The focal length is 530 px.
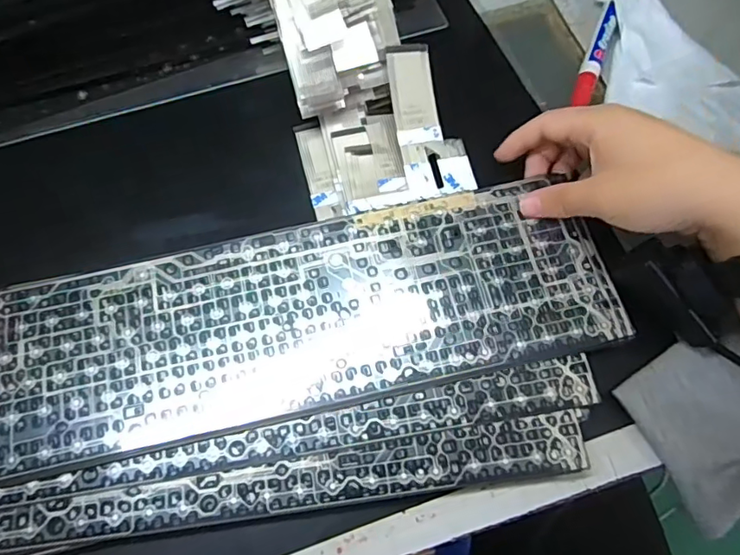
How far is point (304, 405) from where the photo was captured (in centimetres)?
32.2

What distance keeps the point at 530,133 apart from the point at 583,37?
166mm

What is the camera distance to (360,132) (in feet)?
1.293

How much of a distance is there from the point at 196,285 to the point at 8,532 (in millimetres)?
174

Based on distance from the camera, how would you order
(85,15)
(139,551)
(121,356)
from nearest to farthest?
(139,551), (121,356), (85,15)

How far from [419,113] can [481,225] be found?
0.303 ft

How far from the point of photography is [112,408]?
1.045 feet

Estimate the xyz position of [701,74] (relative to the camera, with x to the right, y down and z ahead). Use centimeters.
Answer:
(27.2, -16.7, 44.8)

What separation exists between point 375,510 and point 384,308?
0.121 meters

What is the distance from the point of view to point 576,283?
357 millimetres

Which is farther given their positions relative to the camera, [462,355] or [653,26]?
[653,26]

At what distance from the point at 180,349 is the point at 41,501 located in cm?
11.3

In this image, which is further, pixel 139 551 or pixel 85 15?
pixel 85 15

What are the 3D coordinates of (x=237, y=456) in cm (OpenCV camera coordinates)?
(-7.9, 10.6, 31.3)

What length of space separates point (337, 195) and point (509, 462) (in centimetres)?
21.1

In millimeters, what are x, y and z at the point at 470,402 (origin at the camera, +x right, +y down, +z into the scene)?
(61, 77, 329)

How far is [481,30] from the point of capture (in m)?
0.470

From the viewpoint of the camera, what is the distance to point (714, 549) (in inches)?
20.53

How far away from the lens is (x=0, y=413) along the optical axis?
315 millimetres

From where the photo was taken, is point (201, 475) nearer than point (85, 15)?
Yes

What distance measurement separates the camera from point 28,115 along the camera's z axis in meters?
0.418

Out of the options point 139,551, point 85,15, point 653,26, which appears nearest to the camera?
point 139,551

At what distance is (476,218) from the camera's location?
0.372m
